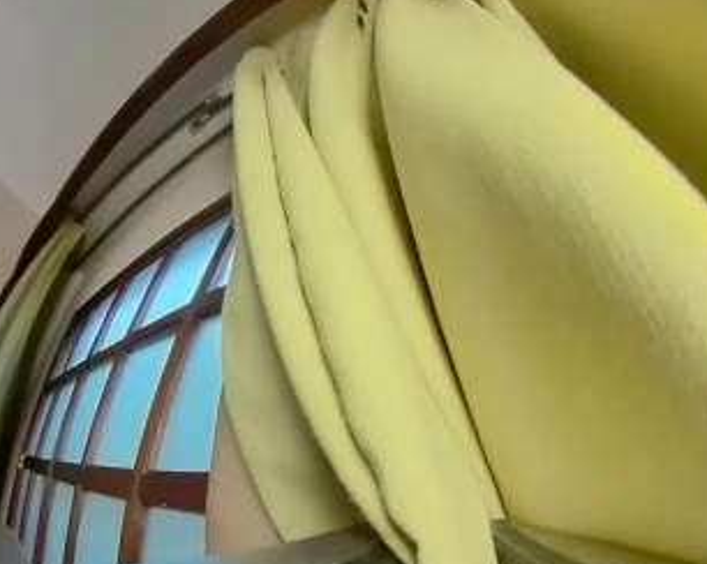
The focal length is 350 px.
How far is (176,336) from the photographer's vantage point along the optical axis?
52.8cm

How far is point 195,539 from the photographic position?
28.0cm

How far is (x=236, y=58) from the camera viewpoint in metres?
0.879

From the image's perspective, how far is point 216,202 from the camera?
82.7 centimetres

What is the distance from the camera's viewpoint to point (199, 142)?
1148 millimetres
